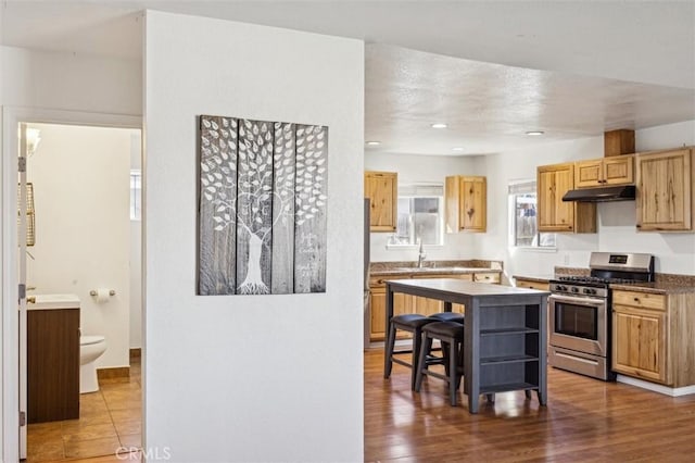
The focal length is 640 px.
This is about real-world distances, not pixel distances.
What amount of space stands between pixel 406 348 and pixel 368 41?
477cm

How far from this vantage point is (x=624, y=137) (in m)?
6.17

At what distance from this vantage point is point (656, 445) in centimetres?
410

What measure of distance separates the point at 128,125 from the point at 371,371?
3.46 metres

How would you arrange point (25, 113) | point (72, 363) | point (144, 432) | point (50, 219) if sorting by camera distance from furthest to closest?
point (50, 219) → point (72, 363) → point (25, 113) → point (144, 432)

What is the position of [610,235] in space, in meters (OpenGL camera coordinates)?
(2.66, -0.04, -6.50)

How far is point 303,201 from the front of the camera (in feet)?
10.8

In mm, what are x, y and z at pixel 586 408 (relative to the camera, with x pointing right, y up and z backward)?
(1842, -1358, -4953)

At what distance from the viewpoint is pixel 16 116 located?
3617 millimetres

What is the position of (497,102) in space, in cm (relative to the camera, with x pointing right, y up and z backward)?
(116, 100, -498)

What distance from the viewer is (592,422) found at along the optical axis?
15.0ft

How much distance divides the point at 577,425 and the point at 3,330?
3724mm

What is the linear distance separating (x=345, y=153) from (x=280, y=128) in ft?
1.24

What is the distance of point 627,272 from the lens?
6195 millimetres

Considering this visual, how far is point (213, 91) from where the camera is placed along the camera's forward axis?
3.11 meters

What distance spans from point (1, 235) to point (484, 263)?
613 centimetres

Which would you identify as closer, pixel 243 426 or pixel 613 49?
pixel 243 426

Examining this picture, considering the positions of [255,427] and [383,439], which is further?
[383,439]

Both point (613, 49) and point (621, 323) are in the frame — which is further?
point (621, 323)

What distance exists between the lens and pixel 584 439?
419 centimetres

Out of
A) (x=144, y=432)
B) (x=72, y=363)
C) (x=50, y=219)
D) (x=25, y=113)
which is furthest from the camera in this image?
(x=50, y=219)

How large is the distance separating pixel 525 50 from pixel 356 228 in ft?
4.69

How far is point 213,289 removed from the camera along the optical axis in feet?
10.1
